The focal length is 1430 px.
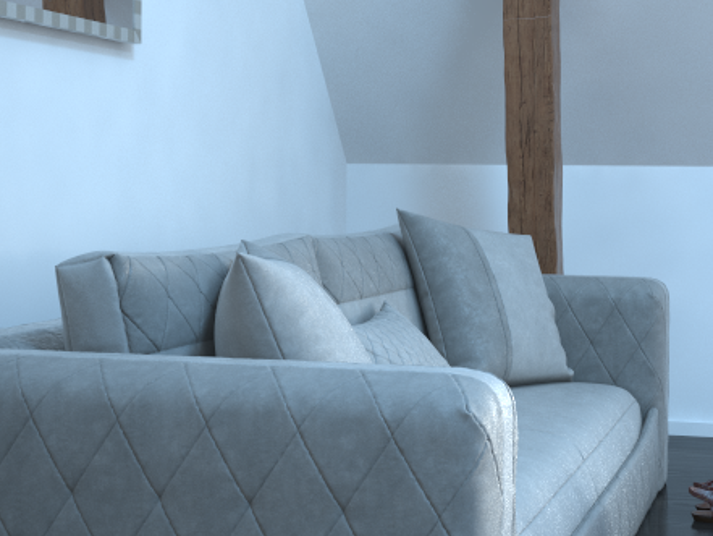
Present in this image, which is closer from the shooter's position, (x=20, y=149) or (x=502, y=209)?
(x=20, y=149)

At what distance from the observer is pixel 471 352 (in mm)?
3701

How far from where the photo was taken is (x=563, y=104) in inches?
193

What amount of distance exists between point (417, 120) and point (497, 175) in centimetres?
35

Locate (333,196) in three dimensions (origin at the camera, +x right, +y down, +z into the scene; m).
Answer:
(-0.08, -0.26, 5.23)

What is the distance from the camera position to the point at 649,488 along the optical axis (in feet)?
12.4

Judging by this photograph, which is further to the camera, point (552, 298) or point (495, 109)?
point (495, 109)

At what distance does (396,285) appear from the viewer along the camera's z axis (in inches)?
146

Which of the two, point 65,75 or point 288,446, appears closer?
point 288,446

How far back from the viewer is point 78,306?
7.99ft

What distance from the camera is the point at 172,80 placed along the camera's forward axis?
3.95 m

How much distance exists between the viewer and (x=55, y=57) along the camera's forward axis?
11.1 ft

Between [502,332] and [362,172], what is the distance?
67.6 inches

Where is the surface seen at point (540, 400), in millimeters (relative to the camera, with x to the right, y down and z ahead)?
(462, 332, 3582)

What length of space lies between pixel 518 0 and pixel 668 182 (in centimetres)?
99

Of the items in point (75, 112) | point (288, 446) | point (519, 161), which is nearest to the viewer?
point (288, 446)

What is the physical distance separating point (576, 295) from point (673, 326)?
3.47ft

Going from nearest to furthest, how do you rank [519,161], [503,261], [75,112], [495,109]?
[75,112], [503,261], [519,161], [495,109]

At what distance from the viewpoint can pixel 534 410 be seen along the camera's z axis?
135 inches

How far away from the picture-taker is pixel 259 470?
2.04m

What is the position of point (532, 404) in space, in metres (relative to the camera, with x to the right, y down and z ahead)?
(0.44, 0.33, 3.53)

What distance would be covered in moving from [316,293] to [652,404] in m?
1.91

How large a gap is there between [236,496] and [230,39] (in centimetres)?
248
